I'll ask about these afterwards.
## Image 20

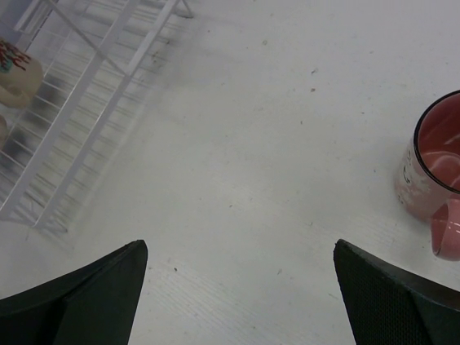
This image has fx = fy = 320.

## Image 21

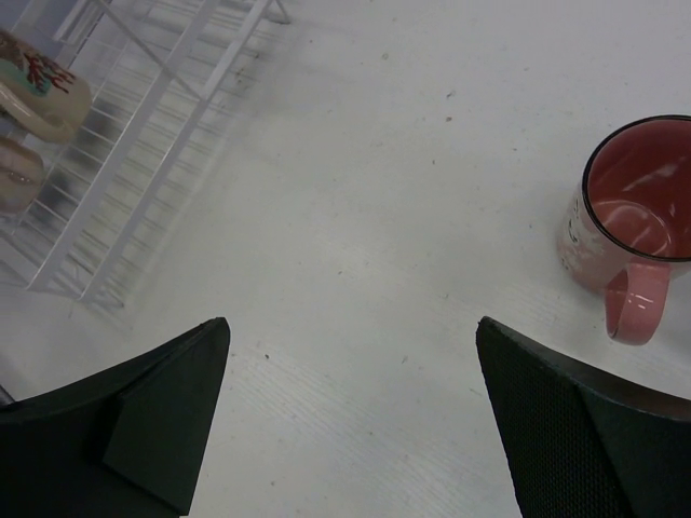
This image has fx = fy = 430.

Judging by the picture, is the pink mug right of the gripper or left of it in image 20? Right.
